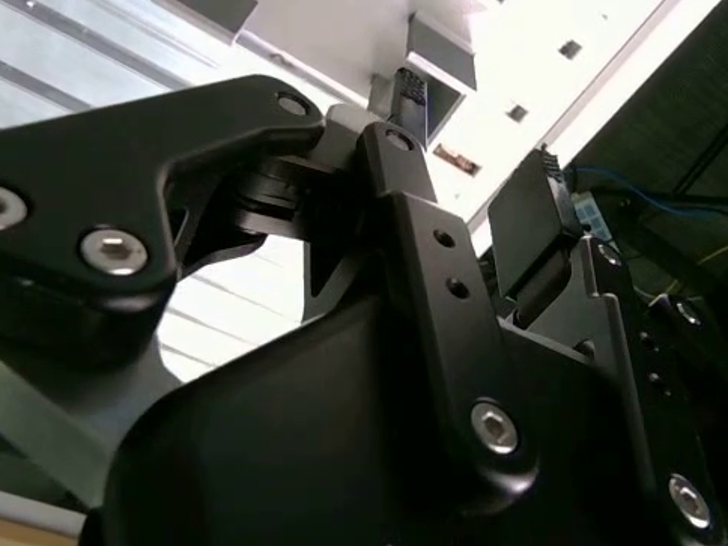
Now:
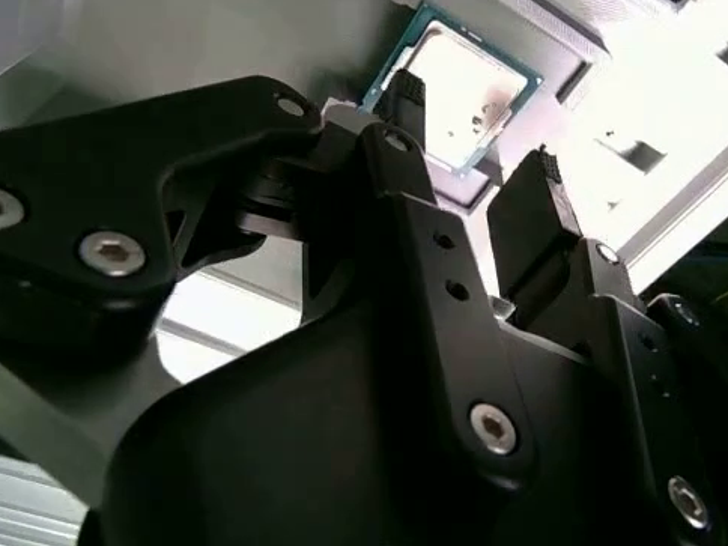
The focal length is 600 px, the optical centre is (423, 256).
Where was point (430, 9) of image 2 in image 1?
out of view
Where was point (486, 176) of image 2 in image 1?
out of view
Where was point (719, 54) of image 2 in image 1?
out of view
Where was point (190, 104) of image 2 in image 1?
on the gripper
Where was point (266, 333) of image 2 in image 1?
hidden
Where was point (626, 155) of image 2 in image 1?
out of view
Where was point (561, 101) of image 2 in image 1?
out of view
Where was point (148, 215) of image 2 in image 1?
on the gripper
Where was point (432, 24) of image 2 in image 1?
out of view
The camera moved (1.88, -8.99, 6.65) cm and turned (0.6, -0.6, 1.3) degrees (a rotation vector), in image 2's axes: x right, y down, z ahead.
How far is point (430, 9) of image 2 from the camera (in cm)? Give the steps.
In image 1: out of view, so can't triangulate
Depth by eye: about 14.5 cm
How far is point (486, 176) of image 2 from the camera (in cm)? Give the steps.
In image 1: out of view, so can't triangulate
Depth by eye: about 17.8 cm
